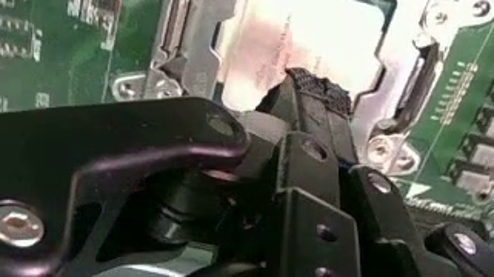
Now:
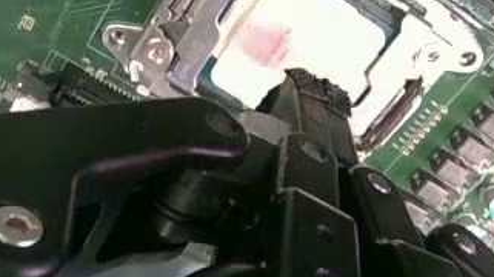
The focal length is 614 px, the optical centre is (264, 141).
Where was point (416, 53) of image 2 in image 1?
[421, 19]
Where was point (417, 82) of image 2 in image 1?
[434, 48]
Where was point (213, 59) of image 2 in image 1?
[219, 85]
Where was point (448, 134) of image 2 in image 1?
[487, 91]
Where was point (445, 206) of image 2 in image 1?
out of view
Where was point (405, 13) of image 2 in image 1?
out of view
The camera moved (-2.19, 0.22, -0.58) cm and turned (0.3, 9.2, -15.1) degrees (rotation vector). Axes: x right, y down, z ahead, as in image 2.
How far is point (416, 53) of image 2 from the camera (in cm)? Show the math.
In image 1: (421, 19)
Lens distortion: small
Corrected for the turn = (421, 19) rotated by (-0.3, -9.2, 15.1) degrees = (345, 57)
Parallax in x = 345 - 416 = -71 px
Pixels from centre = 345 - 264 = 81 px
Depth = (focal length · move right - pixels from centre · move ahead) / parallax = (614 · (-2.19) - 81 · (-0.58)) / (-71) = (-1344.66 - (-46.98)) / (-71) = -1297.68 / (-71) = 18.3 cm
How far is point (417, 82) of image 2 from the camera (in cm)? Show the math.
In image 1: (434, 48)
Lens distortion: small
Corrected for the turn = (434, 48) rotated by (-0.3, -9.2, 15.1) degrees = (350, 88)
Parallax in x = 350 - 417 = -67 px
Pixels from centre = 350 - 264 = 86 px
Depth = (focal length · move right - pixels from centre · move ahead) / parallax = (614 · (-2.19) - 86 · (-0.58)) / (-67) = (-1344.66 - (-49.88)) / (-67) = -1294.78 / (-67) = 19.3 cm
